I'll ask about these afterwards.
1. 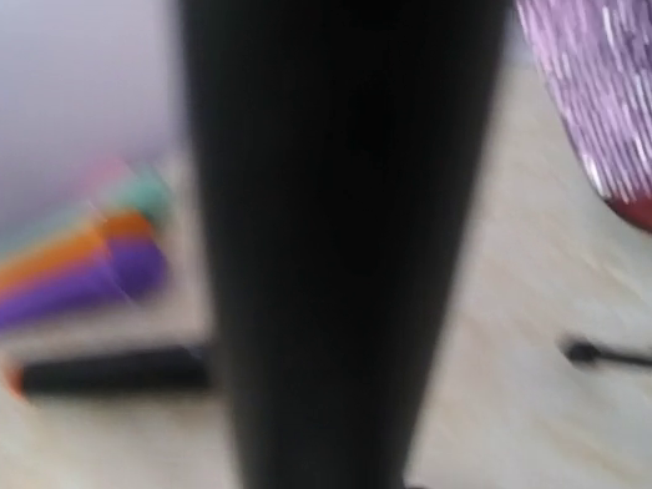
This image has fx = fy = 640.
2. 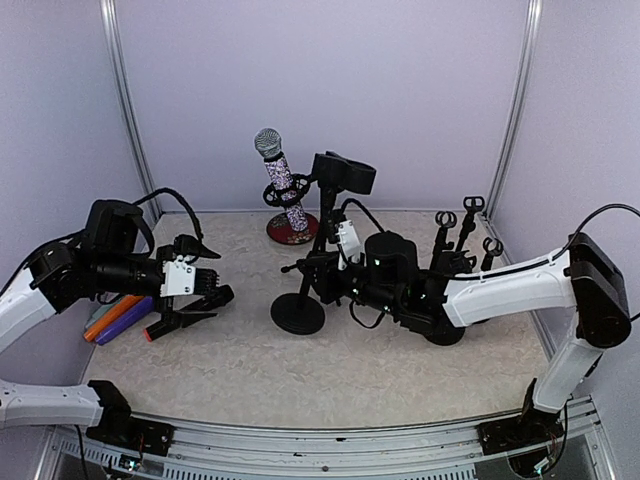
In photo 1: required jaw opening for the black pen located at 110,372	30 millimetres
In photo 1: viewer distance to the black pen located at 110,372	412 millimetres
